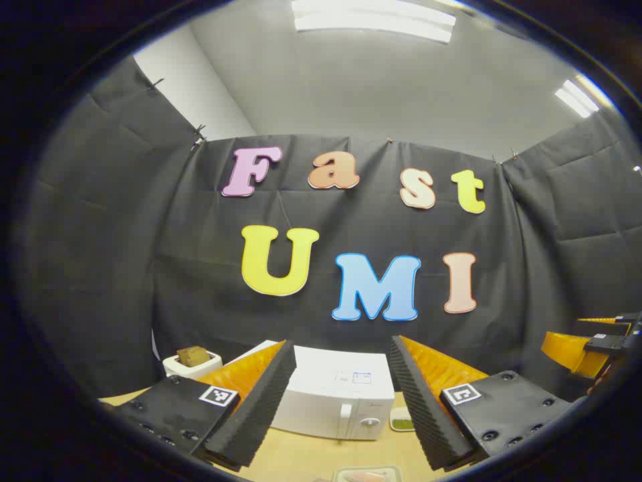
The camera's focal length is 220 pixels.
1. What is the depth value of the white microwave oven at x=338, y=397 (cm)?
Approximately 36.5 cm.
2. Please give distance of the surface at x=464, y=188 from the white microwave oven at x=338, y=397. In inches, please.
Approximately 49.6 in.
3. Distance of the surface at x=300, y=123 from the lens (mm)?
Approximately 2553 mm.
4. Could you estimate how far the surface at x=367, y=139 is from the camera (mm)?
Approximately 1131 mm.
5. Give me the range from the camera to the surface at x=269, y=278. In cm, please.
Approximately 88.1 cm.
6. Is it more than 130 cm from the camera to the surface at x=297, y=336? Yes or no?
No.
